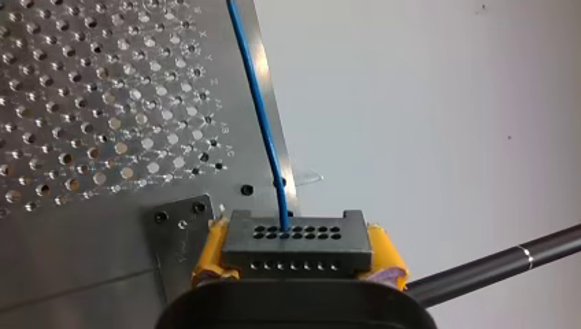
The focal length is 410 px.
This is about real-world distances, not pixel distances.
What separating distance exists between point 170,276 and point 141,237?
0.038 metres

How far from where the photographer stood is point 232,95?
349 millimetres

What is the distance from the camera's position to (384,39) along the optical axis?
403mm

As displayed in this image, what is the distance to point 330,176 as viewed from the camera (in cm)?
39.5

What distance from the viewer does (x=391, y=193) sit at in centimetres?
41.6

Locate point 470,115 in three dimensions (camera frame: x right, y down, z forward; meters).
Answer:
(0.189, -0.064, 0.439)

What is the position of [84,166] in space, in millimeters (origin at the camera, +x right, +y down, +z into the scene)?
(-159, -7, 316)

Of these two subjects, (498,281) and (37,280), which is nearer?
(37,280)

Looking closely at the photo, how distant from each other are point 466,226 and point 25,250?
1.347ft

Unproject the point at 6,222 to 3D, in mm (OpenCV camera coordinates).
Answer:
(-208, 34, 300)

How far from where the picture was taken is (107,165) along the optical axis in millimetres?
322

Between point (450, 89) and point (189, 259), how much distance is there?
1.012 feet

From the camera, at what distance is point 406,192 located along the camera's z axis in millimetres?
421

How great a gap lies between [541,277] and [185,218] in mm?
399

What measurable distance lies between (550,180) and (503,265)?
0.114m

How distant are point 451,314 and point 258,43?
1.094 feet

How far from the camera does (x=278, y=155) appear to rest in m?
0.359

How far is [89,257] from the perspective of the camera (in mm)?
315

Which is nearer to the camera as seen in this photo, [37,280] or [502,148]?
[37,280]

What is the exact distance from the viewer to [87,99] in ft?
1.042

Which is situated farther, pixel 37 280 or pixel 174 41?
pixel 174 41
